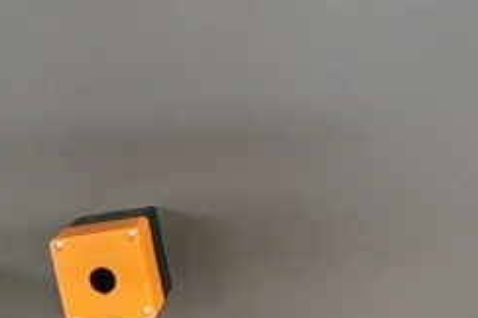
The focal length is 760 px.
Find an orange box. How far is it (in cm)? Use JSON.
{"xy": [111, 262], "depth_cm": 59.8}
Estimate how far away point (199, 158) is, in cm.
64.8
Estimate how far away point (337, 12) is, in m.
0.628
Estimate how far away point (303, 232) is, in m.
0.655
